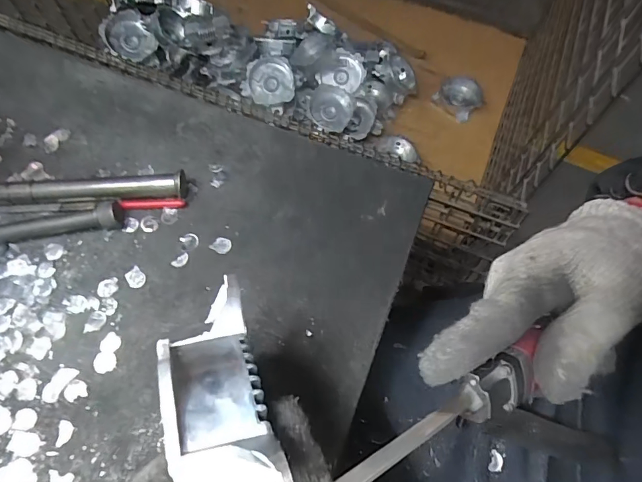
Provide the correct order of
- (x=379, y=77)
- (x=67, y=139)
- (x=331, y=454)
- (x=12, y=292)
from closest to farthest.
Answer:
(x=331, y=454), (x=12, y=292), (x=67, y=139), (x=379, y=77)

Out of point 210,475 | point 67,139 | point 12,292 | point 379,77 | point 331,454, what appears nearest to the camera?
point 210,475

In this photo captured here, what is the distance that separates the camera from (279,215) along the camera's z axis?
1.264 feet

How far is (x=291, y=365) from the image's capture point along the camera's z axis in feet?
1.08

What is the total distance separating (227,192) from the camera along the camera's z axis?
39.4cm

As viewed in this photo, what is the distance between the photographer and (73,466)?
296mm

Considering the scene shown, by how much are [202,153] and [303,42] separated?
96.8 centimetres

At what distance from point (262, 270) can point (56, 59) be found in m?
0.34

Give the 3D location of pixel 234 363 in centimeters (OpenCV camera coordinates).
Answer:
(-3.9, 5.6, 19.4)

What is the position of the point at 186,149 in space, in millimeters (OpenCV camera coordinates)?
(-132, -90, 414)

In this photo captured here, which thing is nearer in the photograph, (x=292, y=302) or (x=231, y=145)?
(x=292, y=302)

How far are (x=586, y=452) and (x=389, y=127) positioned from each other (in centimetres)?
109.4

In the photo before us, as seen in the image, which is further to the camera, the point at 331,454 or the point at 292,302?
the point at 292,302

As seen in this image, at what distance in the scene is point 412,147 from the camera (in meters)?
1.19

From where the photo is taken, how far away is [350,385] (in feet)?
1.05

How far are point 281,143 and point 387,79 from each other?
3.159ft

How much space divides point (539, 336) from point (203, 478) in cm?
18.2

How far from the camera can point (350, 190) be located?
1.295 feet

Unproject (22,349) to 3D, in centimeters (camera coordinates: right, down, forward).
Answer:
(-23.0, 8.3, 33.0)

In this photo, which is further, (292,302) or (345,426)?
(292,302)

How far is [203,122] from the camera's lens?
1.408 feet

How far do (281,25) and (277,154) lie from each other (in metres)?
1.00

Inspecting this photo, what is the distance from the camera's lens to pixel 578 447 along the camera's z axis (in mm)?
278
